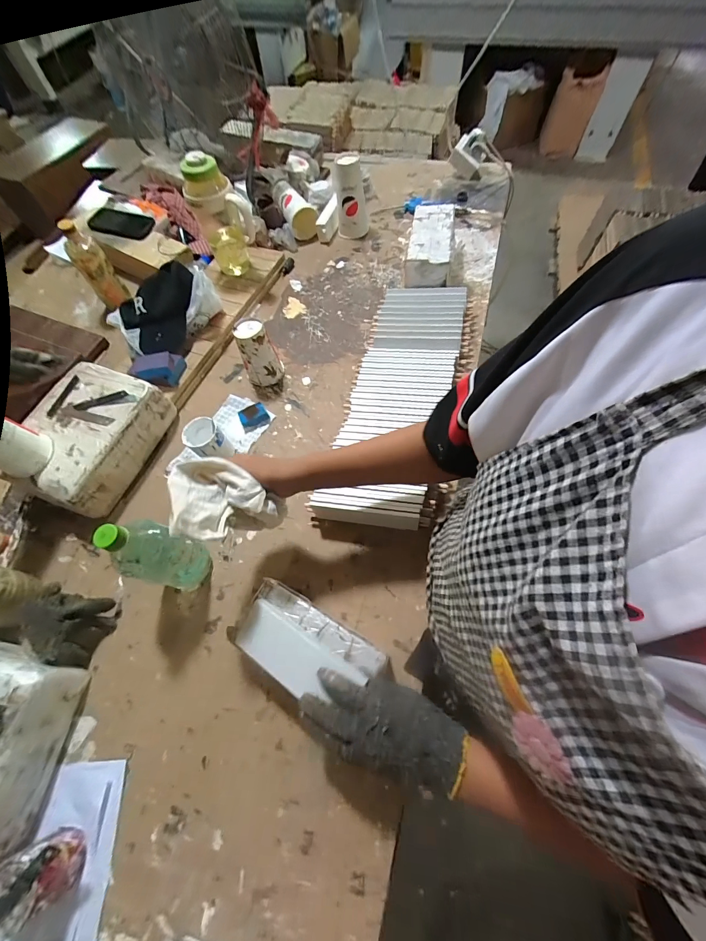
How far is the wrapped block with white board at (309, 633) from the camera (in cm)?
45.4
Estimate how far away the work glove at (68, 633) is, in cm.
52.7
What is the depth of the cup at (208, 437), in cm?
64.9
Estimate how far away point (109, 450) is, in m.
0.614
